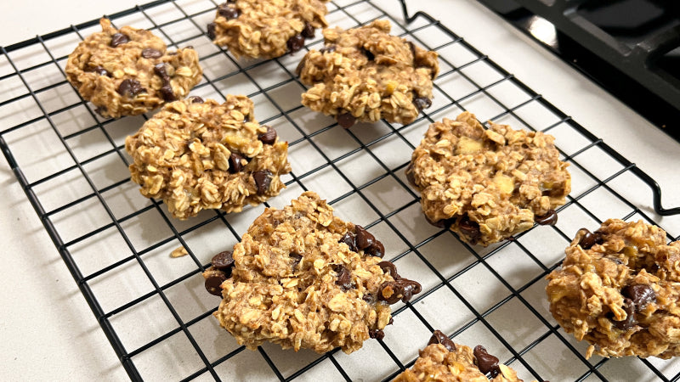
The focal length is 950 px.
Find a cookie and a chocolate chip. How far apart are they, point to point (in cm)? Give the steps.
Cookie: pixel (307, 281), depth ~ 30.8 cm
Chocolate chip: pixel (399, 290), depth ~ 30.6 cm
Offset in the image plane ~ 3.0 cm
Depth offset = 30.8 - 30.6 = 0.2 cm
Straight-line distance = sqrt(offset in the image plane**2 + depth offset**2) = sqrt(3.0**2 + 0.2**2) = 3.0 cm
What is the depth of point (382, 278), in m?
0.312
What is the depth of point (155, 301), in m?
0.328
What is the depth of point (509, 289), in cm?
32.8
